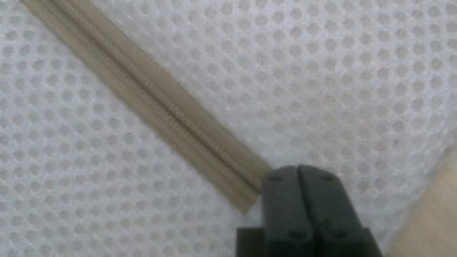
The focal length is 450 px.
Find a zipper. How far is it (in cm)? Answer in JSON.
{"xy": [121, 66], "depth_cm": 9.7}
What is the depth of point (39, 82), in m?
0.10
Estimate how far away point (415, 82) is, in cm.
9.0
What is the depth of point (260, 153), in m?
0.10
